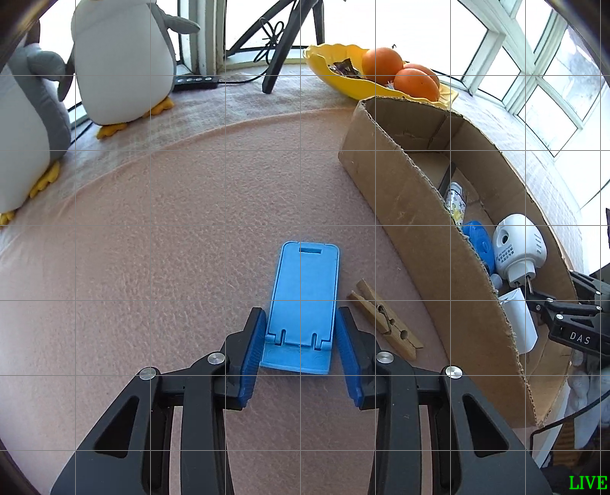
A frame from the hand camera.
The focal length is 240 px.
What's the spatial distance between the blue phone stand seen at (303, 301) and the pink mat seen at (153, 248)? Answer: 104 millimeters
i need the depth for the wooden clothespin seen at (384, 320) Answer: 126 millimeters
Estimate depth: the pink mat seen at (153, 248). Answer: 134 millimeters
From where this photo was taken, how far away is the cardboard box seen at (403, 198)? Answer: 128 millimeters
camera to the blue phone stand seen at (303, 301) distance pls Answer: 121 millimeters
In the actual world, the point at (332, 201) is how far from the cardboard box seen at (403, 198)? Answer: 58 millimeters
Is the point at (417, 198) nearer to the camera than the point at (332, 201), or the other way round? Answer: the point at (417, 198)
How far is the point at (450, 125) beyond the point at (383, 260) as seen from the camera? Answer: 35 millimeters
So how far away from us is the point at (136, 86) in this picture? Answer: 156 millimeters
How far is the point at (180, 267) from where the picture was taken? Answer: 132 millimeters
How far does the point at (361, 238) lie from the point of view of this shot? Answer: 160 millimeters
